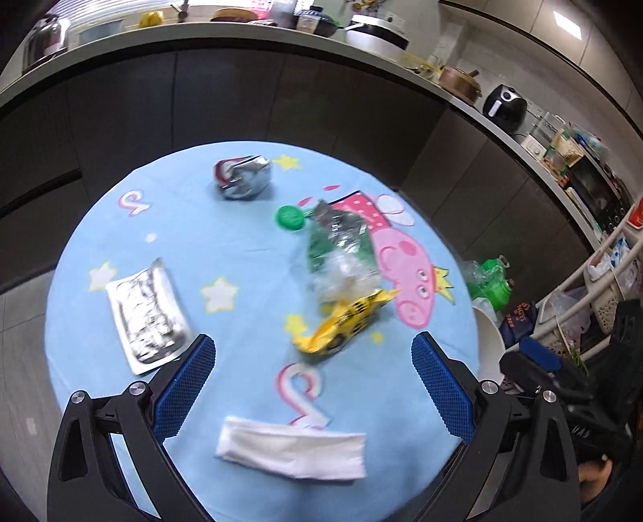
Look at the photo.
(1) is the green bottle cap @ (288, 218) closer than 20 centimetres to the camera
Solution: No.
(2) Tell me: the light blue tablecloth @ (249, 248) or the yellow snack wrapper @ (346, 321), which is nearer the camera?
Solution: The yellow snack wrapper.
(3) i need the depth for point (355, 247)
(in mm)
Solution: Depth: 242 millimetres.
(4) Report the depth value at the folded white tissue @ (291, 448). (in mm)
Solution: 155 millimetres, roughly.
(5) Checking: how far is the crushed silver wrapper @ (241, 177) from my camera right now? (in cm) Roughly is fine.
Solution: 29 centimetres.
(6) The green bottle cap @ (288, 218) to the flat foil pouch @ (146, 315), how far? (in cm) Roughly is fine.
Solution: Best guess: 20 centimetres.
